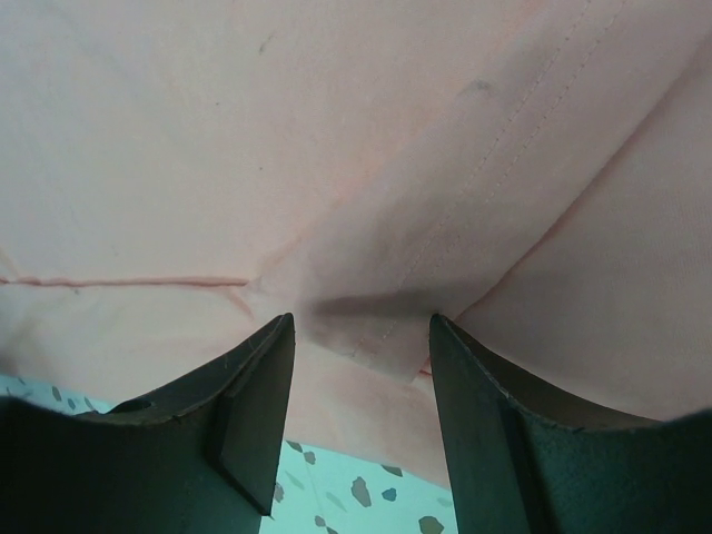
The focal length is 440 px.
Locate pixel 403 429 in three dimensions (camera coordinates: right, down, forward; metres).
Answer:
(0.017, 0.071, 0.198)

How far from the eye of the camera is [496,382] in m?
0.089

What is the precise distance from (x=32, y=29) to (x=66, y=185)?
0.085 meters

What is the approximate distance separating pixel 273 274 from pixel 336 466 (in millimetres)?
112

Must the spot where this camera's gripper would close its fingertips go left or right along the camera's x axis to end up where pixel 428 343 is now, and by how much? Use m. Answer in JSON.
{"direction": "right", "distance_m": 0.026}

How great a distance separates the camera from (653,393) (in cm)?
13.6

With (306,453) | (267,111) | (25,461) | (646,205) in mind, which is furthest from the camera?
(306,453)

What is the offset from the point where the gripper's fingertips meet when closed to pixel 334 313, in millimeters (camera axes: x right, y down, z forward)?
(-12, -1, 36)

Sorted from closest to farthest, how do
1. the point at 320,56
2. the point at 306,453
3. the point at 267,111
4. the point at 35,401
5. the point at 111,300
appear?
the point at 320,56, the point at 267,111, the point at 306,453, the point at 111,300, the point at 35,401

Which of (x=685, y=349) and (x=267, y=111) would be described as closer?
(x=685, y=349)

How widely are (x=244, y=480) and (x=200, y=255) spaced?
6.26 inches

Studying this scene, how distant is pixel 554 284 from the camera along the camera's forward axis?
13.9 cm

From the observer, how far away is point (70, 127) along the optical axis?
9.61 inches

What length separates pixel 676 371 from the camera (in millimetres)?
130

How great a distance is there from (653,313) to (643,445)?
0.104 meters

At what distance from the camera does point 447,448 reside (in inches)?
4.72

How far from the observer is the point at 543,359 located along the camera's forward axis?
150mm

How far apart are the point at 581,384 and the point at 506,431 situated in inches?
3.63

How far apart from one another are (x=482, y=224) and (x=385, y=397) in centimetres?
9.4

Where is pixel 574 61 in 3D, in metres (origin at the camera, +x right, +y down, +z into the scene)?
(0.056, -0.056, 0.115)

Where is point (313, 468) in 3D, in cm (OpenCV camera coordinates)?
(-2.9, 11.0, 24.6)

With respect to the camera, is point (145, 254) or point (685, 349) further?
point (145, 254)

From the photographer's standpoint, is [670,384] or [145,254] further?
[145,254]

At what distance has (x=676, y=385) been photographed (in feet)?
0.431

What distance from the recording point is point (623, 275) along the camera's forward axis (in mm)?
128

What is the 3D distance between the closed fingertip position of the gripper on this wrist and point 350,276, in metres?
0.030

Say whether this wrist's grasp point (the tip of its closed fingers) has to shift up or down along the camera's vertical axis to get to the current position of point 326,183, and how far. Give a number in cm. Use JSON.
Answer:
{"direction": "up", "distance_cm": 5.3}
